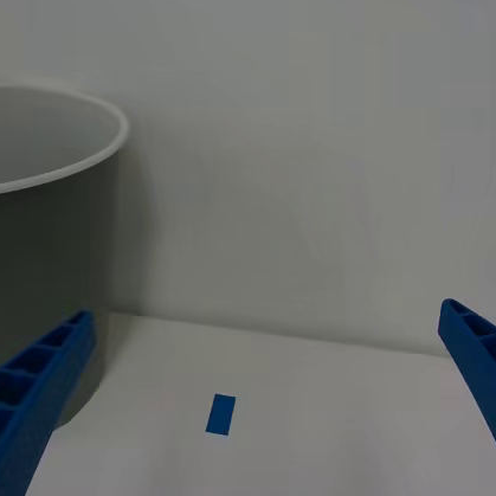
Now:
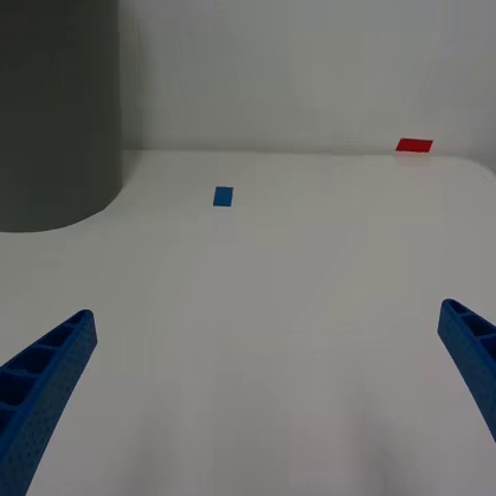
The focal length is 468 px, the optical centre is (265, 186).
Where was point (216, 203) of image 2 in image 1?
[211, 427]
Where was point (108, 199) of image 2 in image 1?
[72, 409]
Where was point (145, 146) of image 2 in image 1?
[139, 310]
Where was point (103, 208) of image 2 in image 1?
[64, 421]
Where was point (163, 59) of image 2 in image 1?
[170, 225]
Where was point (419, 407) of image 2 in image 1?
out of view
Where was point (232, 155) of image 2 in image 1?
[240, 338]
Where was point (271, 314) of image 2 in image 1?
out of view
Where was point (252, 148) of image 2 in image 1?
[266, 329]
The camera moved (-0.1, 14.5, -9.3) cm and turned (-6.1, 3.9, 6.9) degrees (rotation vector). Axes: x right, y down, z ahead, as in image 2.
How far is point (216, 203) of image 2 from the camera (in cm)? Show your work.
Same point in image 1: (211, 427)
Lens distortion: small
Without the rotation = (211, 427) rotated by (6.1, -3.9, -6.9) degrees = (207, 375)
Parallax in y = 375 - 203 = 172 px
Pixels from centre = 375 - 186 = 189 px
Depth = (focal length * move down - pixels from centre * move ahead) / parallax = (468 * 14.5 - 189 * (-9.3)) / 172 = (6786 - (-1757.7)) / 172 = 8543.7 / 172 = 49.7 cm
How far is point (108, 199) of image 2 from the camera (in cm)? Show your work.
Same point in image 1: (72, 409)
Lens distortion: small
Without the rotation = (72, 409) rotated by (6.1, -3.9, -6.9) degrees = (69, 379)
Parallax in y = 379 - 199 = 180 px
Pixels from centre = 379 - 186 = 193 px
Depth = (focal length * move down - pixels from centre * move ahead) / parallax = (468 * 14.5 - 193 * (-9.3)) / 180 = (6786 - (-1794.9)) / 180 = 8580.9 / 180 = 47.7 cm
